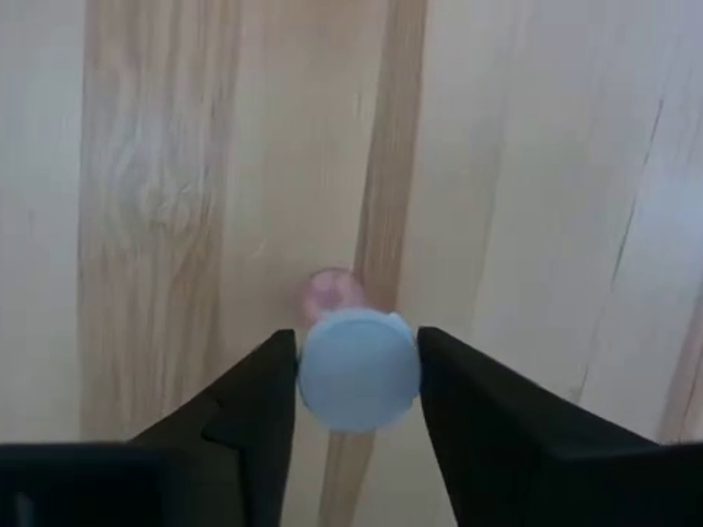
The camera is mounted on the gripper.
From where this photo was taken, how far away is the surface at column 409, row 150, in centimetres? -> Roughly 15.6 cm
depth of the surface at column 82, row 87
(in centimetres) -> Roughly 14.0 cm
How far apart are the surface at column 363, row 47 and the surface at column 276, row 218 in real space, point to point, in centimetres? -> Roughly 6.0 cm
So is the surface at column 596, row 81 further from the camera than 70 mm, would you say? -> Yes
